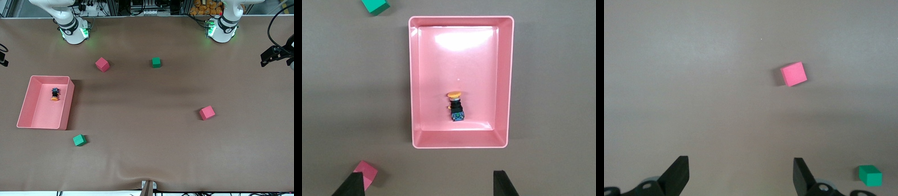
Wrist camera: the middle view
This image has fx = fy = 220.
How much does the wrist need to advance for the fingertips to be even with the tray at (414, 82)?
[A] 419 mm
[B] 787 mm
[C] 1478 mm
Answer:
[A]
Is the tray at (414, 82) located at the right of the gripper, in this picture?
[A] No
[B] Yes
Answer:
[A]
Up or down in my own frame, to aim at the tray at (414, 82)?
[A] up
[B] down
Answer:
[A]
